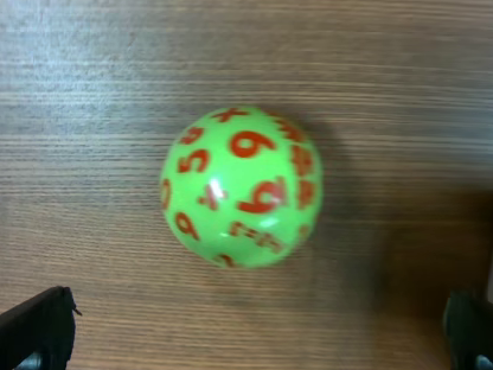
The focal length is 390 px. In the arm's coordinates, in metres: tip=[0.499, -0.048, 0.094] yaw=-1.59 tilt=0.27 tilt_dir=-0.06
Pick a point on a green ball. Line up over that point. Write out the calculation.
Green ball: at (243, 171)
Going straight down, the gripper lands at: (257, 245)
Offset right in the picture ≈ -0.004 m
Offset up in the picture ≈ 0.026 m
Picture right, in the arm's axes = (cos(yaw), sin(yaw)) = (cos(-1.59), sin(-1.59)) = (-0.019, -1.000)
Picture up, in the arm's axes = (-sin(yaw), cos(yaw)) = (1.000, -0.019)
Move = offset right · picture right + offset up · picture up = -0.004 · (-0.019, -1.000) + 0.026 · (1.000, -0.019) = (0.026, 0.004) m
Goal = tip + move = (0.499, -0.048) + (0.026, 0.004) = (0.525, -0.044) m
Length of the move = √(0.026² + 0.004²) = 0.026 m
Lined up before moving (within 0.02 m)? 0.026 ≥ 0.02, so no
